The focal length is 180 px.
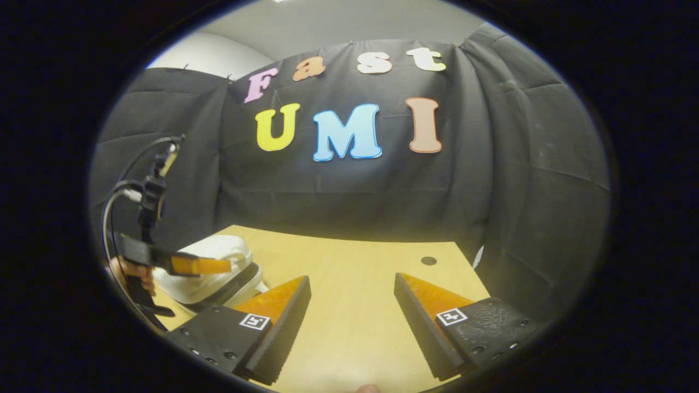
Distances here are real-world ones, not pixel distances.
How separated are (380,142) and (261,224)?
2.882ft

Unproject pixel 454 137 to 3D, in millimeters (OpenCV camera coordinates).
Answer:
(474, -332, 639)

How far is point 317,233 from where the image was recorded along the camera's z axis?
35.44 inches

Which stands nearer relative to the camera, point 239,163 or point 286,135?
point 286,135

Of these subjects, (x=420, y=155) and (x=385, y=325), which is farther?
(x=420, y=155)

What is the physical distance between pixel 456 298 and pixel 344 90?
955mm

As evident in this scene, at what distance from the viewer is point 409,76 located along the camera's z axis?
2.004 ft

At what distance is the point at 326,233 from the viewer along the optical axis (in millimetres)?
885

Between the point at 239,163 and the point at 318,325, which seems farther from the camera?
the point at 239,163

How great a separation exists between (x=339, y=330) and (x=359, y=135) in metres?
0.811

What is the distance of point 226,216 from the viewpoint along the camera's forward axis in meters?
1.040

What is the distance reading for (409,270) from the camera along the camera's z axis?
18.45 inches

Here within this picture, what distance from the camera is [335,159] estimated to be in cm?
79.9

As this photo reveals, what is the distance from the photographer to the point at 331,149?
79.5cm

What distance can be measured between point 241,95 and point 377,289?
152.2 cm

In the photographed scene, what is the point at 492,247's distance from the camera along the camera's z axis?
573mm

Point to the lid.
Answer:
[200,285]

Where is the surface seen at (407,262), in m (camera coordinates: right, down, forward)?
(0.185, 0.225, 0.512)
